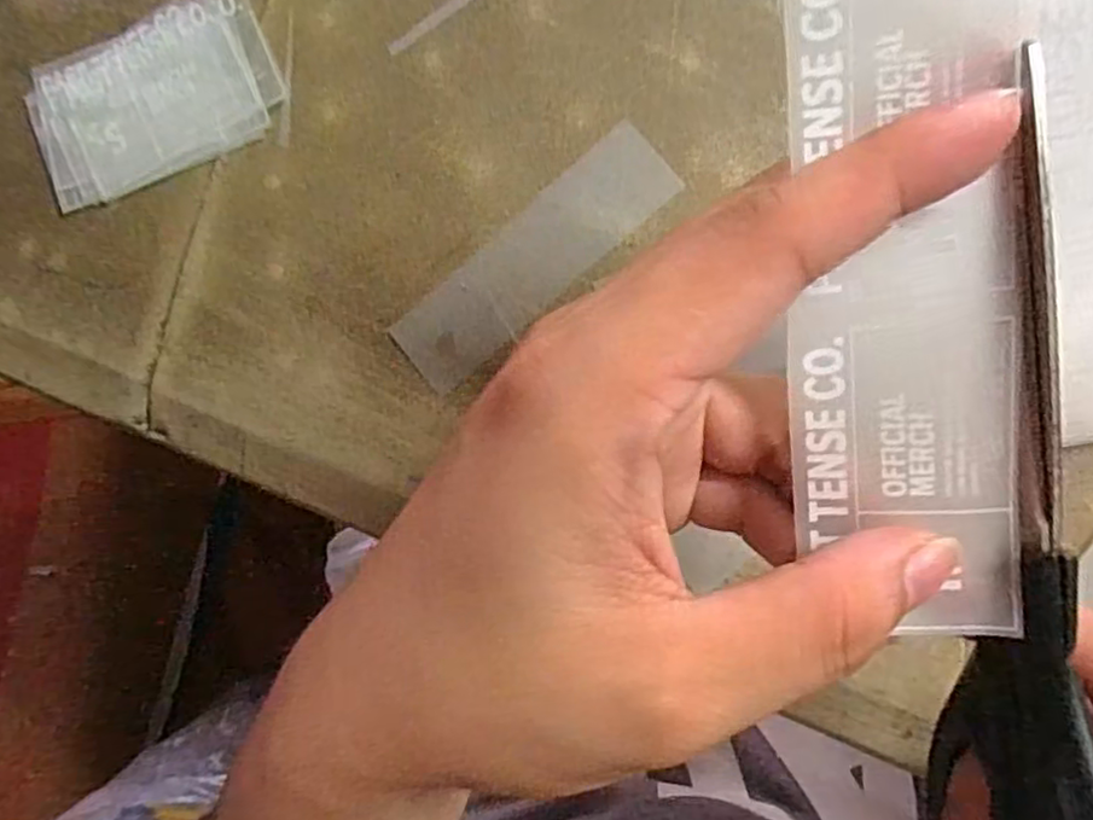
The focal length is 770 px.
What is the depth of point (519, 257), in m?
0.211
